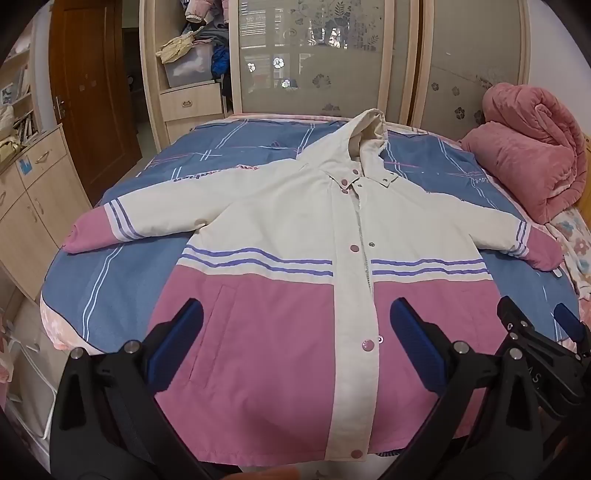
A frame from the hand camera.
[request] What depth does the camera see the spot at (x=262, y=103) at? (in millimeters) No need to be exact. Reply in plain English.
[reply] The camera is separated from the spot at (x=262, y=103) by 1065 mm.
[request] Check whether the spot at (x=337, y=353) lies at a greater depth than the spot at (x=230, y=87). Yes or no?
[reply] no
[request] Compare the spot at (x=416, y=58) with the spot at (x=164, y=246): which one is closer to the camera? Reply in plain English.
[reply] Between the spot at (x=164, y=246) and the spot at (x=416, y=58), the nearer to the camera turns out to be the spot at (x=164, y=246).
